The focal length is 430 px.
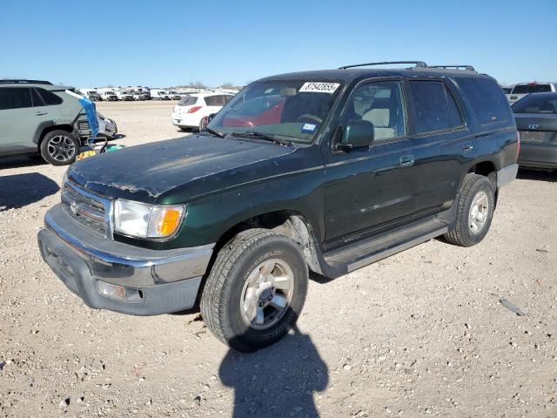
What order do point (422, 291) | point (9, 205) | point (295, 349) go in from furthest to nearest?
point (9, 205)
point (422, 291)
point (295, 349)

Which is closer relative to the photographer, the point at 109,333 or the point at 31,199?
the point at 109,333

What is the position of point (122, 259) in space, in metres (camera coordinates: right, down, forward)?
(-0.94, 0.31, 2.59)

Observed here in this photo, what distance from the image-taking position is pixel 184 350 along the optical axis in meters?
3.15

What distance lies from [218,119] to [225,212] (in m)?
1.89

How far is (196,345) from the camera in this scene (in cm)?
321

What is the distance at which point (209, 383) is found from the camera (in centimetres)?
283

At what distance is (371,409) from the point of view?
2596 millimetres

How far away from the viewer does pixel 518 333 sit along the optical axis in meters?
3.39

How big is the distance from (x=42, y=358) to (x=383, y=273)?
310cm

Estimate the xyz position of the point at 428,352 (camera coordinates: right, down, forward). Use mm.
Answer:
(1093, 1042, 3143)

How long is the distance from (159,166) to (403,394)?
2.23 meters

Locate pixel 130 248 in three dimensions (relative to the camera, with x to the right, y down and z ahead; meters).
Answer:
(-0.92, 0.25, 2.69)

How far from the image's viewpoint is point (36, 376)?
286cm

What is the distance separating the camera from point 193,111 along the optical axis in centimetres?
1680

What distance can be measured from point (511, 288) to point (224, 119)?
3237 mm

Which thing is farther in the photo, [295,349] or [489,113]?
[489,113]

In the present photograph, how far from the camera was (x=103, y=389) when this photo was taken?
2756mm

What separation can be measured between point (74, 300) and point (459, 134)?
409 cm

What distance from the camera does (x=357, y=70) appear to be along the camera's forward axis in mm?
3986

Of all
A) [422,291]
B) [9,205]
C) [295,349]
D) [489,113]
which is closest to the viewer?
[295,349]

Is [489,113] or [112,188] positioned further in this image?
[489,113]

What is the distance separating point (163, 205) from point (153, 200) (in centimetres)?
7
